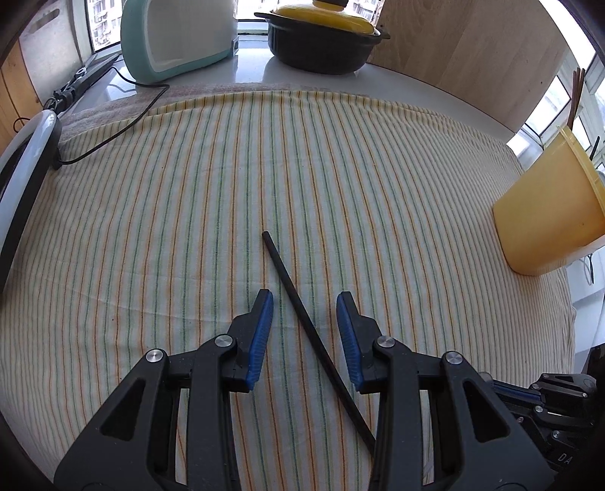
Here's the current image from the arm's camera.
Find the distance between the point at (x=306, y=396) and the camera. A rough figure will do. Approximately 106 millimetres.
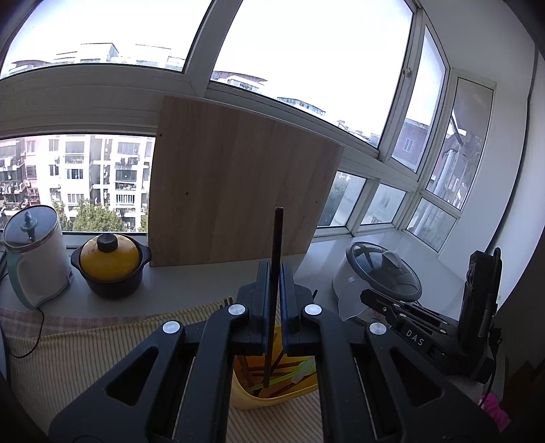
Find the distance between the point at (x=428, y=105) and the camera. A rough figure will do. Approximately 1017 millimetres.
